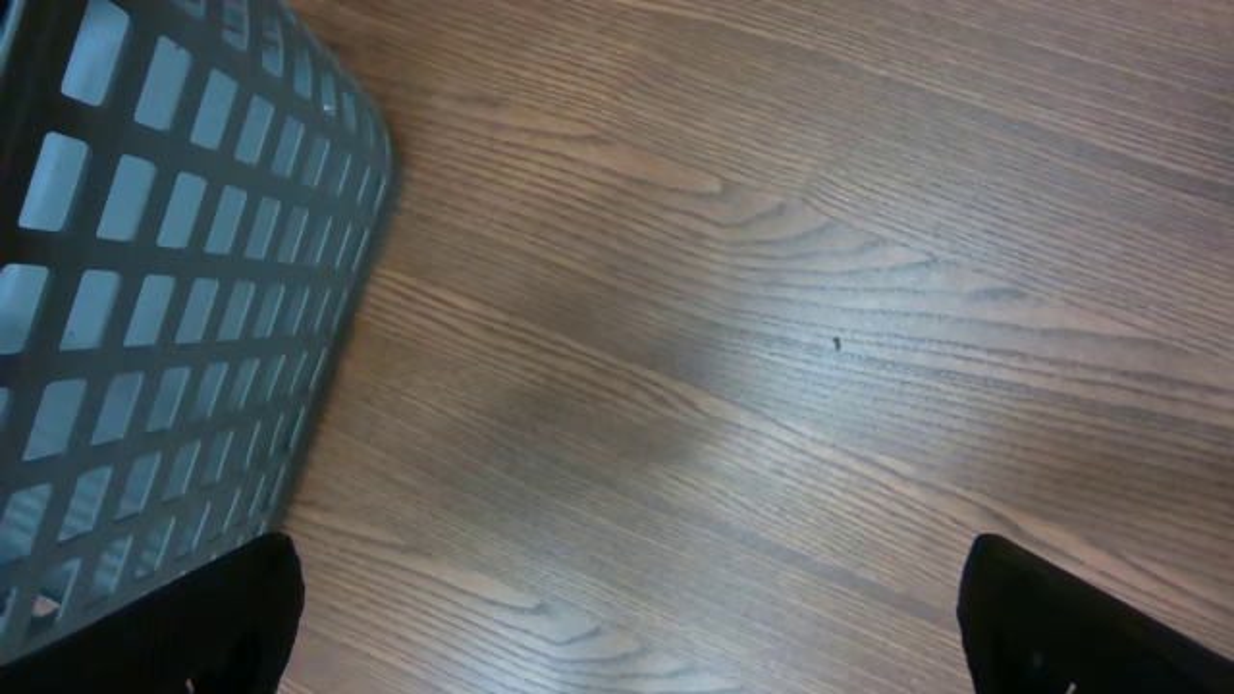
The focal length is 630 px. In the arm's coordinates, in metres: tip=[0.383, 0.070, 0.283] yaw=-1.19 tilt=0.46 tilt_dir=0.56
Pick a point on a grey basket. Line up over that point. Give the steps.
Grey basket: pixel (199, 172)
Where the gripper would land: (658, 401)
Error right in the picture ≈ -0.159 m
Error up in the picture ≈ 0.094 m
Picture right, in the arm's axes = (cos(yaw), sin(yaw)) = (cos(-1.19), sin(-1.19)) = (0.372, -0.928)
Picture up, in the arm's axes = (-sin(yaw), cos(yaw)) = (0.928, 0.372)
Move = error right × picture right + error up × picture up = -0.159 × (0.372, -0.928) + 0.094 × (0.928, 0.372) = (0.028, 0.183) m
Goal = tip + move = (0.383, 0.070) + (0.028, 0.183) = (0.411, 0.253) m
Distance to move = √(0.028² + 0.183²) = 0.185 m
Lined up already (within 0.02 m)? 0.185 ≥ 0.02, so no
